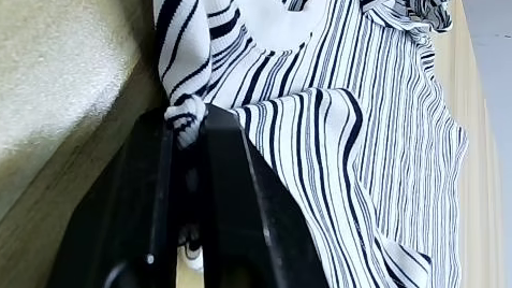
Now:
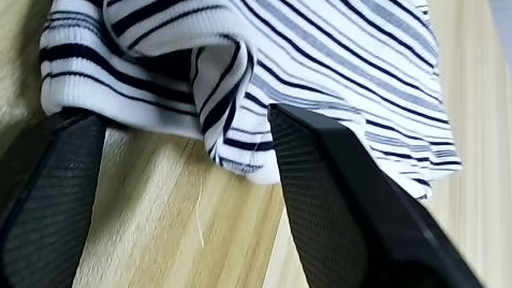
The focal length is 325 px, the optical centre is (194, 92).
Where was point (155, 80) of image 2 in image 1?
moved
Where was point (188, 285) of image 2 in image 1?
out of view
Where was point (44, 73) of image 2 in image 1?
moved
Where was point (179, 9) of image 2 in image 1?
moved
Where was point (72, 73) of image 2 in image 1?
moved
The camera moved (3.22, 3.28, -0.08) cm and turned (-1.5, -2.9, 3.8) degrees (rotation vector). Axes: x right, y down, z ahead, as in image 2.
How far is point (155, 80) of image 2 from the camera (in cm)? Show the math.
Match in image 1: it moved, so can't triangulate
Depth ≈ 10.1 cm
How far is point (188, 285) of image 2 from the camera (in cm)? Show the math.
Match in image 1: out of view, so can't triangulate
Depth ≈ 10.8 cm
